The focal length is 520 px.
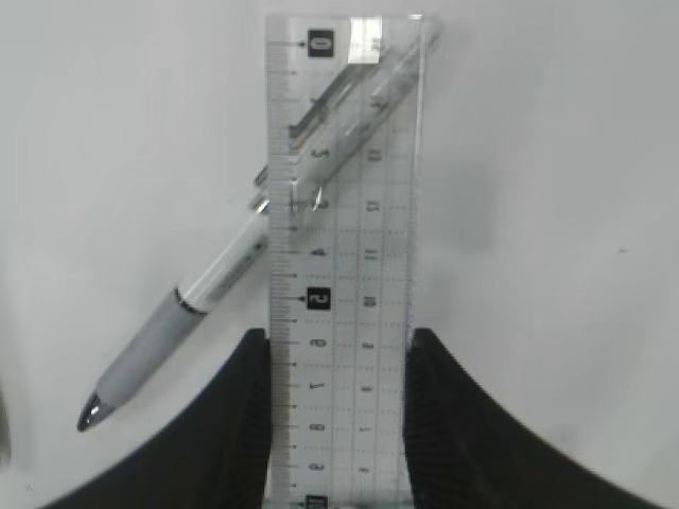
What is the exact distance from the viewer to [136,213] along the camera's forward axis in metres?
0.149

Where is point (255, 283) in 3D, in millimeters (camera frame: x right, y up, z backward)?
(-25, -15, -153)

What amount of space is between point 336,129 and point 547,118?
0.069 metres

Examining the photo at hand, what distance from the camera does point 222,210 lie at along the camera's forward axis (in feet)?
0.484

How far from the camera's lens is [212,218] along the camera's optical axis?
0.148 m

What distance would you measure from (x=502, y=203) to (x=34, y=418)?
0.159 meters

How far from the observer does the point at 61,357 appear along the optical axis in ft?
0.529

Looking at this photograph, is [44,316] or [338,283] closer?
[338,283]

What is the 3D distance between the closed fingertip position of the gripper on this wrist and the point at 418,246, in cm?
4.1

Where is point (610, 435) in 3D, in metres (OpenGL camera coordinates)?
(0.082, -0.062, -0.161)

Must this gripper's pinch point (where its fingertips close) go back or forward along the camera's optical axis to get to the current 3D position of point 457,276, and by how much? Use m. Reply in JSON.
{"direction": "forward", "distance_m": 0.029}

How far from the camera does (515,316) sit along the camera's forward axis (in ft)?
0.501

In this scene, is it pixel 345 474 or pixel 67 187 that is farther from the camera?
pixel 67 187

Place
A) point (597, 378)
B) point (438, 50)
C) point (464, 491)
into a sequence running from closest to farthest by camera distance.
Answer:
point (464, 491)
point (438, 50)
point (597, 378)

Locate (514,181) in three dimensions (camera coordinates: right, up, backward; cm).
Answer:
(4.7, 1.4, -14.3)

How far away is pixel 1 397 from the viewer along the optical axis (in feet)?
0.543

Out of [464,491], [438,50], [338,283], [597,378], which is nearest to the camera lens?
[464,491]

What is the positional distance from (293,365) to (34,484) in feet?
0.407

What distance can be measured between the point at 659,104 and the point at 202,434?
13.4 cm

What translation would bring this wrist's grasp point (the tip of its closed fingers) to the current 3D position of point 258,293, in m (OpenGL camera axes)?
(-0.023, 0.008, -0.033)

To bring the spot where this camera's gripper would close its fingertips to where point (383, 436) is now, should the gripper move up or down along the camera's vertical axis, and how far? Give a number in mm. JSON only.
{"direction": "down", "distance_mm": 19}

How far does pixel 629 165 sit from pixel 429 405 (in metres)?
0.095

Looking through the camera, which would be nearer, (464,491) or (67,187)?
(464,491)

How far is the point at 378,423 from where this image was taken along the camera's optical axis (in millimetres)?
113

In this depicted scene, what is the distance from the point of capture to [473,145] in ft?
0.462

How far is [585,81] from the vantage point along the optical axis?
0.444 feet

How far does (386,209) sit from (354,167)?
1.0cm
